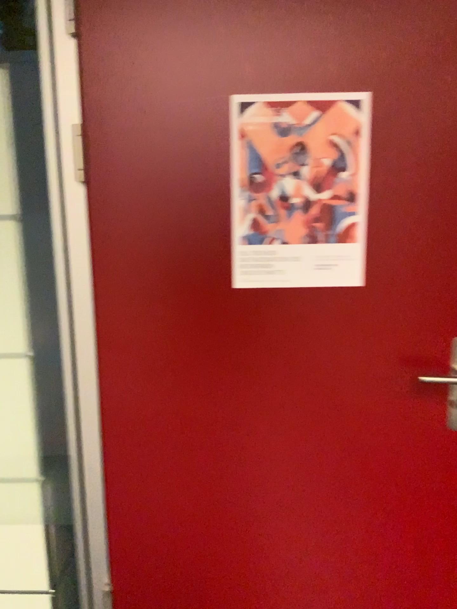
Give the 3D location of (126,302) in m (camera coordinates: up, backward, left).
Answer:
(-0.01, -1.18, 0.24)

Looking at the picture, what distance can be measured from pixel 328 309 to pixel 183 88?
0.59 meters

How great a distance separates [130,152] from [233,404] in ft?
2.08

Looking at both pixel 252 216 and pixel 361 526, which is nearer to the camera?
pixel 252 216

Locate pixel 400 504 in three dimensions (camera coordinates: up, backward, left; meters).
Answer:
(-0.52, -1.28, -0.43)

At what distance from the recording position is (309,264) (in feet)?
3.81

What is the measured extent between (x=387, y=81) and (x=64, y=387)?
1.01m

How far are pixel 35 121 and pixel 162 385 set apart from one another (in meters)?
1.93

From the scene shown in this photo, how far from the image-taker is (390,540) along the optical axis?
130 cm

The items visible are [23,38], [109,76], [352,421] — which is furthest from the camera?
[23,38]

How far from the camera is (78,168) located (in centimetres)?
113

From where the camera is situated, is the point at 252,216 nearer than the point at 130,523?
Yes

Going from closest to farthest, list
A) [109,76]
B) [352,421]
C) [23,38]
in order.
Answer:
[109,76] → [352,421] → [23,38]

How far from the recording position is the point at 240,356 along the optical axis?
1.21 metres

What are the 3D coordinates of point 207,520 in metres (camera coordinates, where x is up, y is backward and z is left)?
(-0.57, -1.29, 0.05)

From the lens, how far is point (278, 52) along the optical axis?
3.56 ft

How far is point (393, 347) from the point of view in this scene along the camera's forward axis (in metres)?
1.21

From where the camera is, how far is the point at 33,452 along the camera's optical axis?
1393 mm

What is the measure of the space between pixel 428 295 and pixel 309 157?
0.42 m

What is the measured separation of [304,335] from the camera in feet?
3.90

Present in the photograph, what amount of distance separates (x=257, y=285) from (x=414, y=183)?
41 centimetres

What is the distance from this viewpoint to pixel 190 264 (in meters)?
1.16
